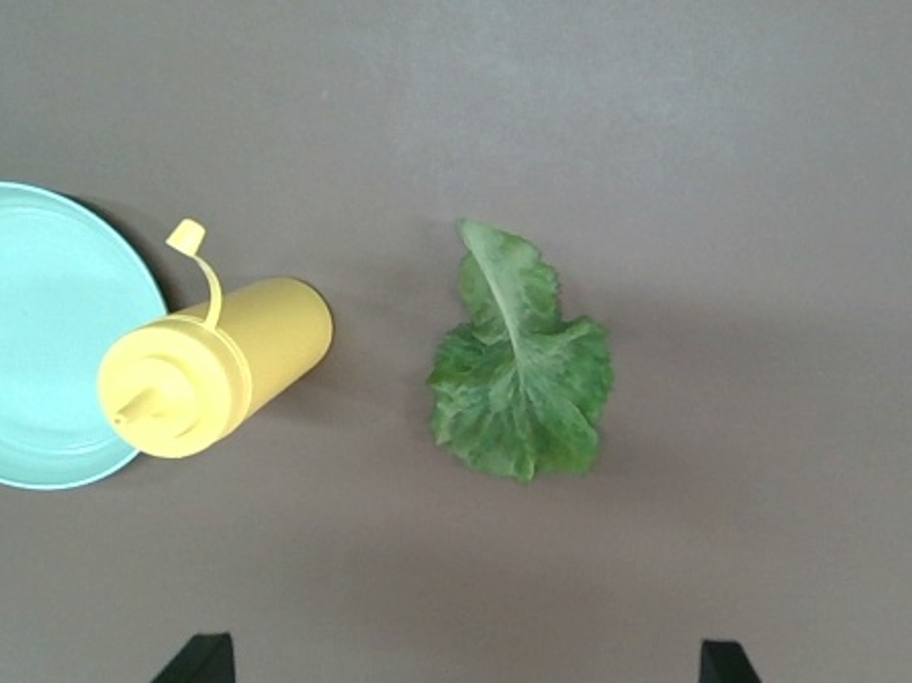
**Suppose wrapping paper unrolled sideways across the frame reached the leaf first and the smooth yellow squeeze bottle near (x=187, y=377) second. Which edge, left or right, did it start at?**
right

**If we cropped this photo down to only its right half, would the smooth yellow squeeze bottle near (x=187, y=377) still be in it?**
no

